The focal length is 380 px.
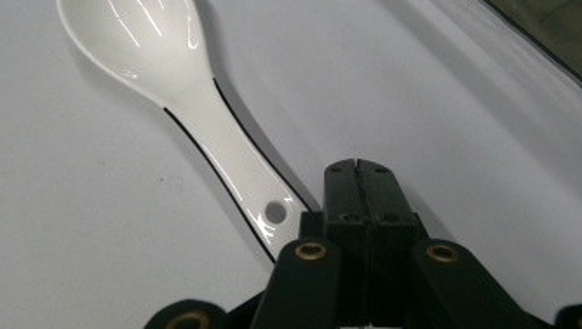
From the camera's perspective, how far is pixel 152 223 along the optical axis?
0.12m

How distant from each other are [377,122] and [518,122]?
0.148 ft

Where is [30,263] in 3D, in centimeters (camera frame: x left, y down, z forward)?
(7.9, 3.0, 12.1)

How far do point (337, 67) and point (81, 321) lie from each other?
0.368 ft

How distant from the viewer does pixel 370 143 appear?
0.12m

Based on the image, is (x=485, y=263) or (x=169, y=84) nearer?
(x=485, y=263)

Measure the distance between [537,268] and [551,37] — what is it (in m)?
0.07

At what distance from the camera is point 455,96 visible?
4.83 inches

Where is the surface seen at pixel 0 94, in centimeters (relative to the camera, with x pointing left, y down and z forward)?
(10.8, -2.6, 14.8)

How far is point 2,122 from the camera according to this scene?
5.61 inches

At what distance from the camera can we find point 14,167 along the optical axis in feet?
0.44

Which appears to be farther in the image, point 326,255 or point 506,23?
point 506,23

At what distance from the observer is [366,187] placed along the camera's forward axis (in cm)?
8.4

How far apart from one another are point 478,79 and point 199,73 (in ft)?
0.32

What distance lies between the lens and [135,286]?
0.374ft

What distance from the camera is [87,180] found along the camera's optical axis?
12.9 cm

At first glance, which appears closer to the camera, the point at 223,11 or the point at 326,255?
the point at 326,255
